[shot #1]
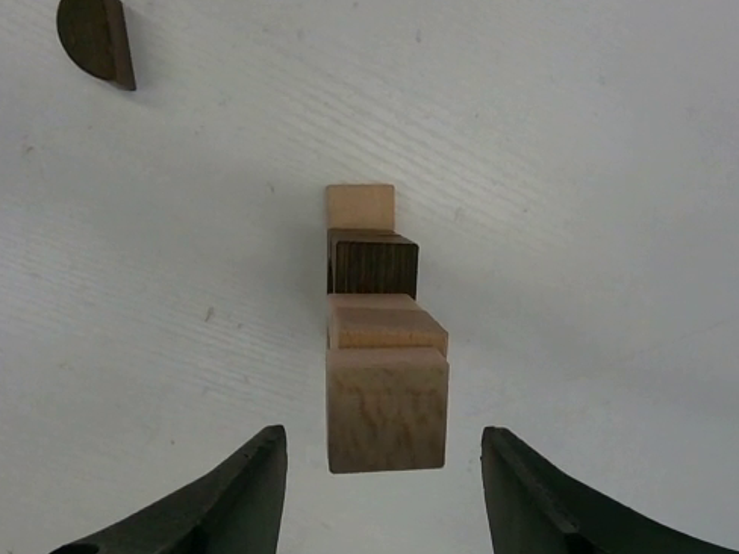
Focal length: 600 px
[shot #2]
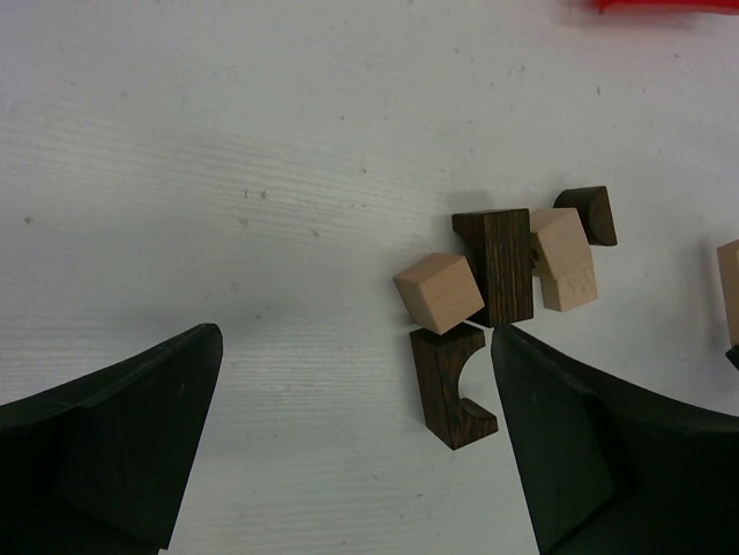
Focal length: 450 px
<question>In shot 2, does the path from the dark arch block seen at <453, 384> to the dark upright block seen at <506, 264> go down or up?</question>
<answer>up</answer>
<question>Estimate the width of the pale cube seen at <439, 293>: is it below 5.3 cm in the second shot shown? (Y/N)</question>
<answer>Y</answer>
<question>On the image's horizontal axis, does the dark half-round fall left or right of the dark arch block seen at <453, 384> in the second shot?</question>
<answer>right</answer>
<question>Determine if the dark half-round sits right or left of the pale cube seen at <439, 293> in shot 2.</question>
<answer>right</answer>
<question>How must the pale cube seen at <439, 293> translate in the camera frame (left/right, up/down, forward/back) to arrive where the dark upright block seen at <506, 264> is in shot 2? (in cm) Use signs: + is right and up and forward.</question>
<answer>3.7, 1.5, 1.2</answer>
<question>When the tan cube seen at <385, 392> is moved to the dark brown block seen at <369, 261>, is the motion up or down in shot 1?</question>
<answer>up</answer>
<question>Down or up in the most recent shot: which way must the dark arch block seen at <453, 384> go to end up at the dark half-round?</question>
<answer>up</answer>
